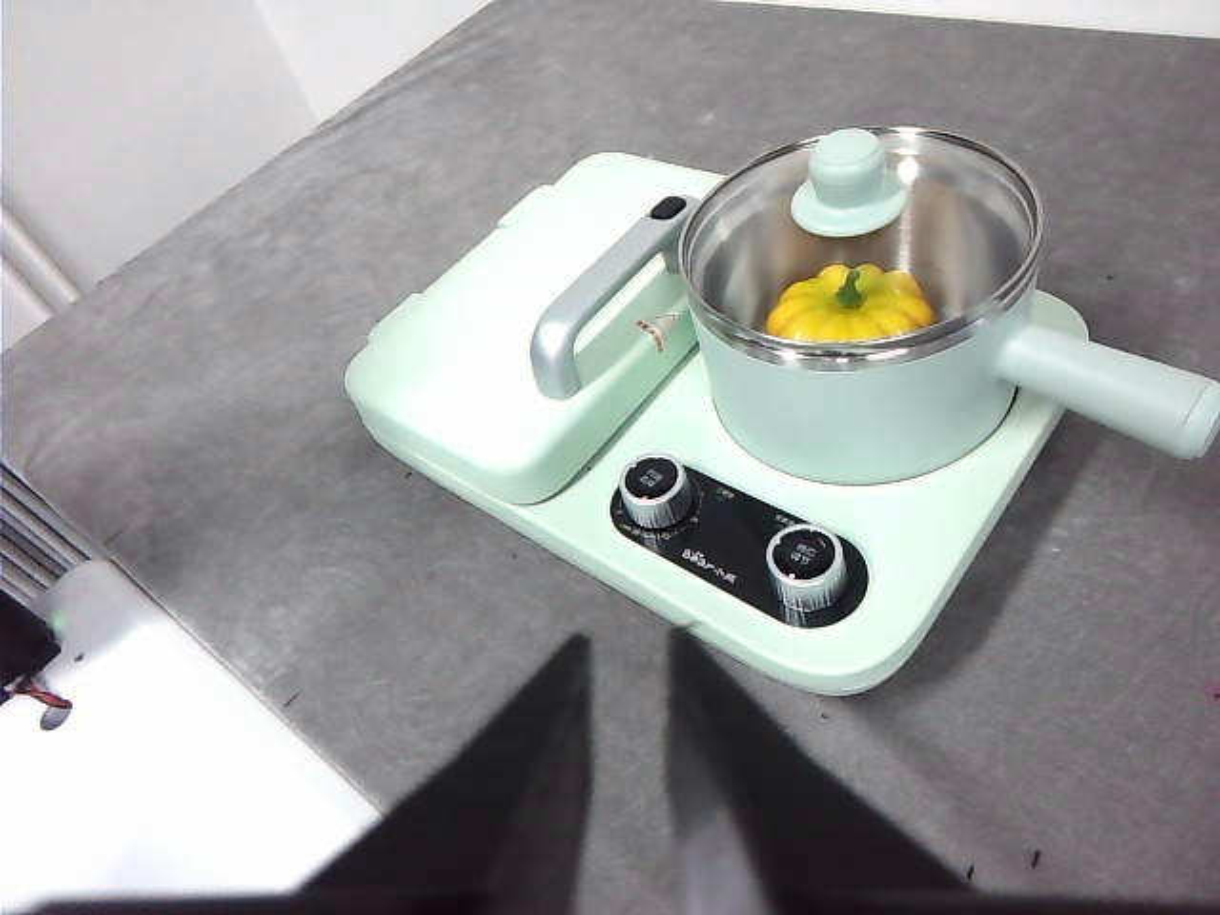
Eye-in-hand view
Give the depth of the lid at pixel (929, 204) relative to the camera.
40.8 cm.
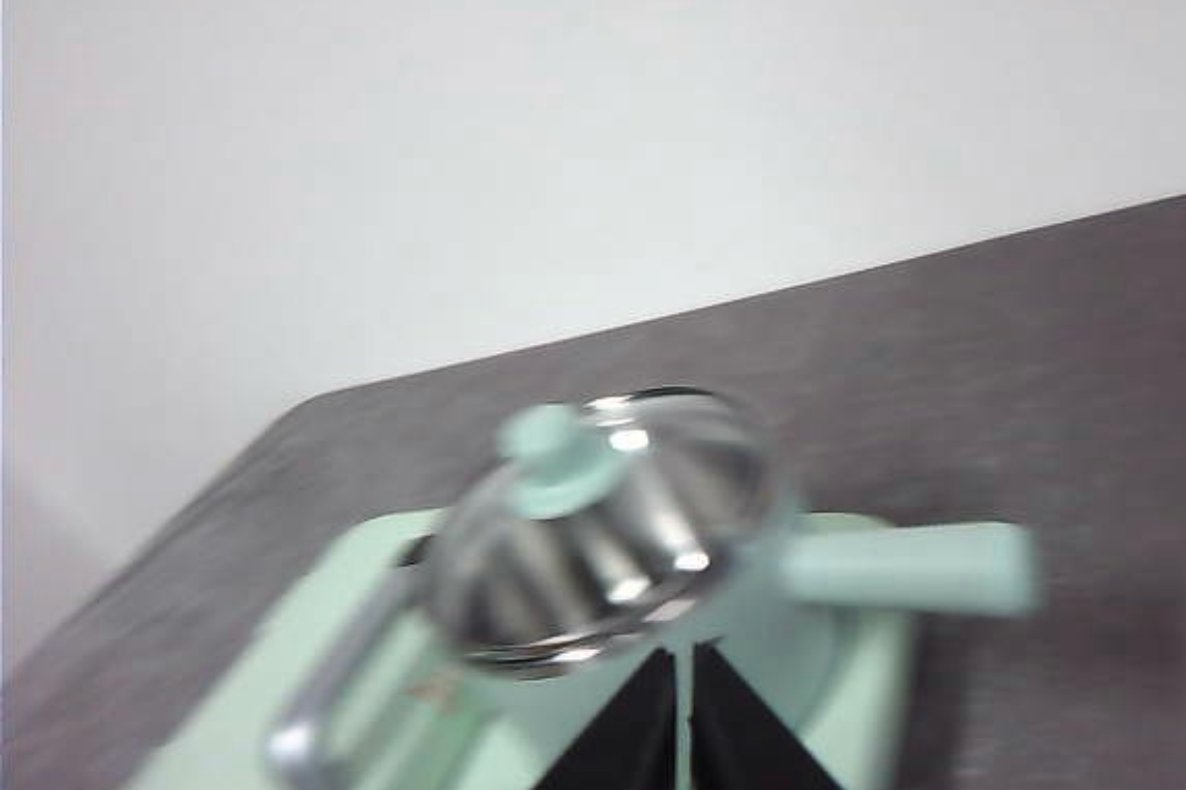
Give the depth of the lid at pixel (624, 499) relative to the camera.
35.5 cm.
